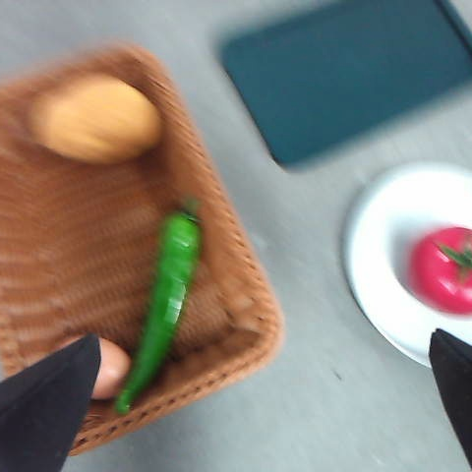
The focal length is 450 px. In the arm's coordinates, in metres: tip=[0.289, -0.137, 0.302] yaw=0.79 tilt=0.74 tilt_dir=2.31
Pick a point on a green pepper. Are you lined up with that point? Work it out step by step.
Green pepper: at (182, 231)
Spot straight below the gripper: (253, 394)
Gap right in the image ≈ -0.062 m
Gap up in the image ≈ 0.128 m
Image right, in the arm's axes = (cos(yaw), sin(yaw)) = (cos(0.79), sin(0.79)) = (0.704, 0.710)
Image up, in the arm's axes = (-sin(yaw), cos(yaw)) = (-0.710, 0.704)
Move = gap right * image right + gap up * image up = -0.062 * (0.704, 0.710) + 0.128 * (-0.710, 0.704) = (-0.135, 0.046) m
Target = tip + move = (0.289, -0.137) + (-0.135, 0.046) = (0.154, -0.091) m
Length of the move = sqrt((-0.135)^2 + 0.046^2) = 0.143 m
Lined up (within 0.02 m)? 0.143 >= 0.02, so no
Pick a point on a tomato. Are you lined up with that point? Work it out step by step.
Tomato: at (457, 267)
Spot straight below the gripper: (253, 394)
Gap right in the image ≈ 0.164 m
Gap up in the image ≈ 0.093 m
Image right, in the arm's axes = (cos(yaw), sin(yaw)) = (cos(0.79), sin(0.79)) = (0.704, 0.710)
Image up, in the arm's axes = (-sin(yaw), cos(yaw)) = (-0.710, 0.704)
Move = gap right * image right + gap up * image up = 0.164 * (0.704, 0.710) + 0.093 * (-0.710, 0.704) = (0.049, 0.182) m
Target = tip + move = (0.289, -0.137) + (0.049, 0.182) = (0.338, 0.045) m
Length of the move = sqrt(0.049^2 + 0.182^2) = 0.188 m
Lined up (within 0.02 m)? 0.188 >= 0.02, so no
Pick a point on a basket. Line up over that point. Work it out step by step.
Basket: at (61, 231)
Spot straight below the gripper: (253, 394)
Gap right in the image ≈ -0.174 m
Gap up in the image ≈ 0.139 m
Image right, in the arm's axes = (cos(yaw), sin(yaw)) = (cos(0.79), sin(0.79)) = (0.704, 0.710)
Image up, in the arm's axes = (-sin(yaw), cos(yaw)) = (-0.710, 0.704)
Move = gap right * image right + gap up * image up = -0.174 * (0.704, 0.710) + 0.139 * (-0.710, 0.704) = (-0.221, -0.026) m
Target = tip + move = (0.289, -0.137) + (-0.221, -0.026) = (0.068, -0.163) m
Length of the move = sqrt((-0.221)^2 + (-0.026)^2) = 0.223 m
Lined up to begin with (within 0.02 m)? 0.223 >= 0.02, so no
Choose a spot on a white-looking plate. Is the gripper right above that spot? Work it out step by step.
White-looking plate: at (415, 199)
Spot straight below the gripper: (253, 394)
Gap right in the image ≈ 0.159 m
Gap up in the image ≈ 0.182 m
Image right, in the arm's axes = (cos(yaw), sin(yaw)) = (cos(0.79), sin(0.79)) = (0.704, 0.710)
Image up, in the arm's axes = (-sin(yaw), cos(yaw)) = (-0.710, 0.704)
Move = gap right * image right + gap up * image up = 0.159 * (0.704, 0.710) + 0.182 * (-0.710, 0.704) = (-0.017, 0.241) m
Target = tip + move = (0.289, -0.137) + (-0.017, 0.241) = (0.272, 0.104) m
Length of the move = sqrt((-0.017)^2 + 0.241^2) = 0.242 m
Lined up (within 0.02 m)? 0.242 >= 0.02, so no
